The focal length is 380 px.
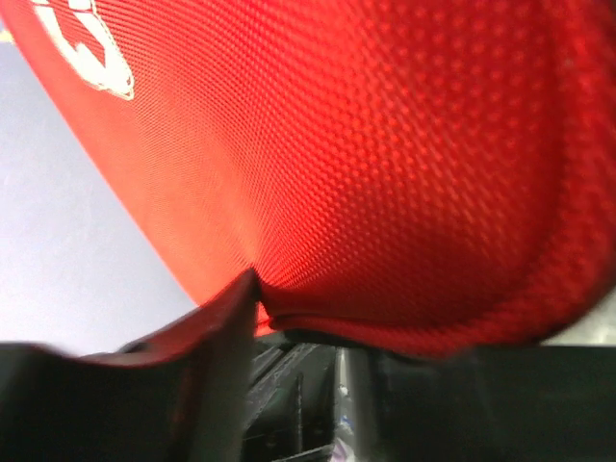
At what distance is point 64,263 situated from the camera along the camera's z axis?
0.668 meters

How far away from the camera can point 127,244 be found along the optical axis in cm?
72.0

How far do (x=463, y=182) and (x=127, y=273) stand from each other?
768 mm

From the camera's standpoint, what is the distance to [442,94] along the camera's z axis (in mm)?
63

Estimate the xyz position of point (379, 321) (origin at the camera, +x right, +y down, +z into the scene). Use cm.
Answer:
(1.5, 2.2, 8.8)

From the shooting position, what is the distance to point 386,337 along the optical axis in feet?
0.265

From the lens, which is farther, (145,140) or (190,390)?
(145,140)

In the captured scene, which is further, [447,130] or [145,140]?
[145,140]

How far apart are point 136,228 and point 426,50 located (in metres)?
0.759

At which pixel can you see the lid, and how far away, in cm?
(384, 144), 7.3 cm

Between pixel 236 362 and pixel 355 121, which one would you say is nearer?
pixel 355 121

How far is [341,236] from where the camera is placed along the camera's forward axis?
87mm

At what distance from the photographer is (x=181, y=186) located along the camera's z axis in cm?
14.9

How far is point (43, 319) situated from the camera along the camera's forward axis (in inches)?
25.80

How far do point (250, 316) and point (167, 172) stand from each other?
0.244 feet

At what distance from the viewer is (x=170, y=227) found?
0.178 metres

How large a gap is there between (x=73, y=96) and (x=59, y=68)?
0.53 inches

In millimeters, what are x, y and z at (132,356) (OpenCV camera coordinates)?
(-31, 21, 63)
